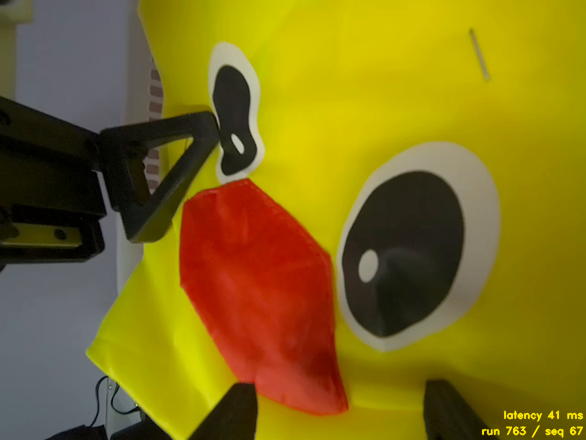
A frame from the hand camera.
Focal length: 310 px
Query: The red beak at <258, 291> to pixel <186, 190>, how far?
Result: 7.8 cm
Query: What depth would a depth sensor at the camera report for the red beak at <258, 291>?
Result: 13.1 cm
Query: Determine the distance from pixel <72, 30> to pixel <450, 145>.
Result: 65.9 cm
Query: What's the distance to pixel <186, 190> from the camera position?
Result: 17.8 cm
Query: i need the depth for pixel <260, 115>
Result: 13.8 cm
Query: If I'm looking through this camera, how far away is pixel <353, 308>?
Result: 10.8 cm
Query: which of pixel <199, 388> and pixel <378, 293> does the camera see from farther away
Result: pixel <199, 388>
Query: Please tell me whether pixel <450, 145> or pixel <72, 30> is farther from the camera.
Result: pixel <72, 30>
